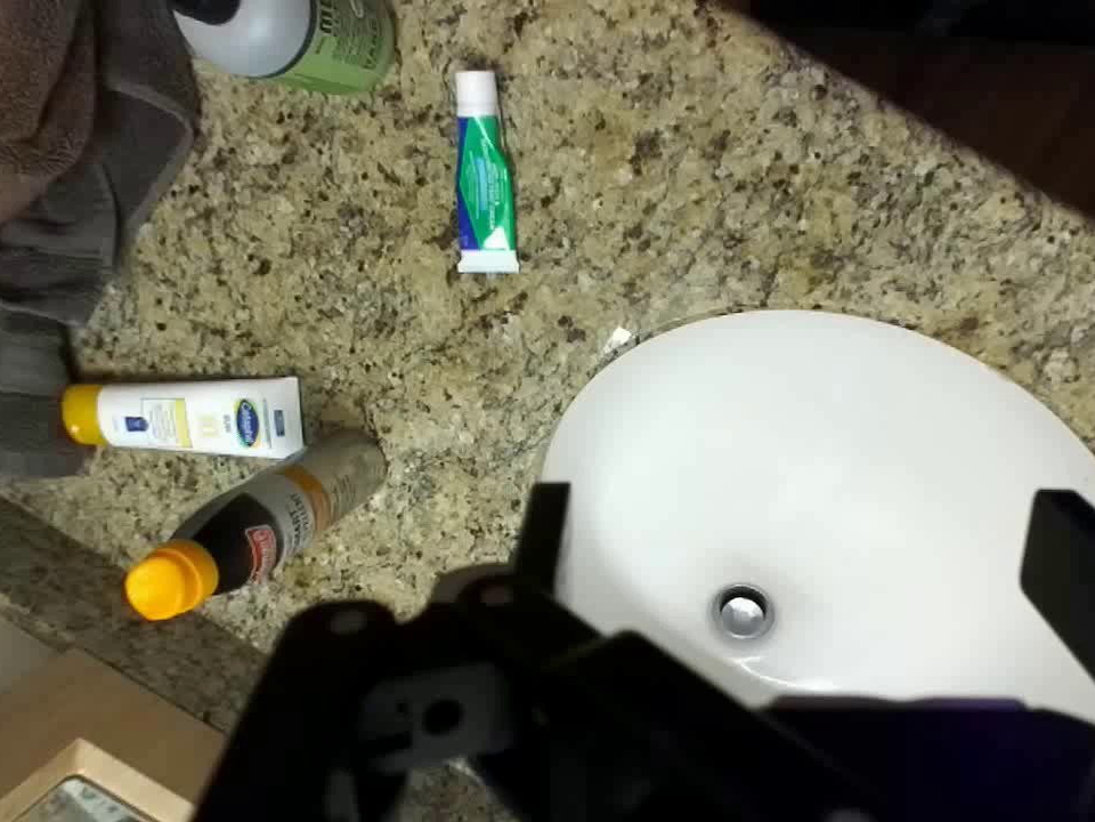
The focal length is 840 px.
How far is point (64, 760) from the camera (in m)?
0.491
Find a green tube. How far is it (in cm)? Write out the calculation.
Position in the image: (487, 190)
Endpoints: (481, 71), (488, 273)
Size in pixels = √((488 − 481)² + (273 − 71)²) = 202 px
Physical size ≈ 11.7 cm
Depth = focal length × physical size ÷ size in pixels = 840 × 11.7 ÷ 202 = 48.7 cm
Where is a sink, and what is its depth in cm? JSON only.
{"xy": [833, 457], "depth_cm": 53.5}
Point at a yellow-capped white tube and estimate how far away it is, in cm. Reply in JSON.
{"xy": [193, 418], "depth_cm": 56.0}
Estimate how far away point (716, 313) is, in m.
0.520
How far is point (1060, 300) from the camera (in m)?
0.483
